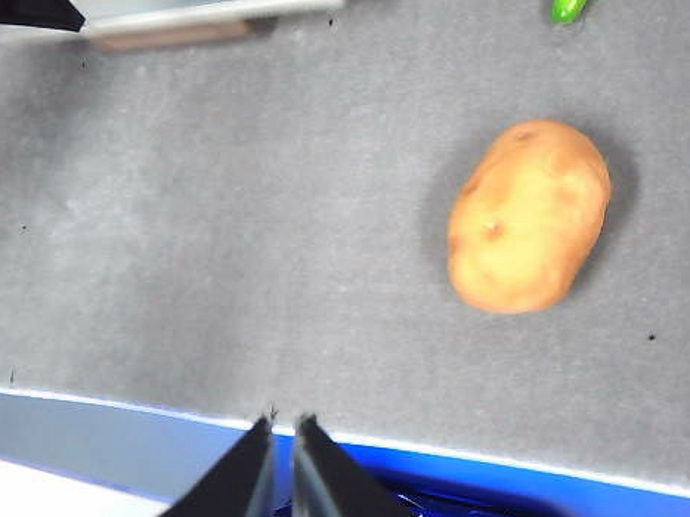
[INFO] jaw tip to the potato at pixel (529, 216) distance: 19 cm
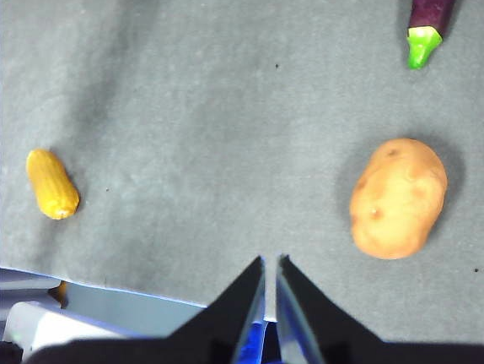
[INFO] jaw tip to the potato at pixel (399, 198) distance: 16 cm
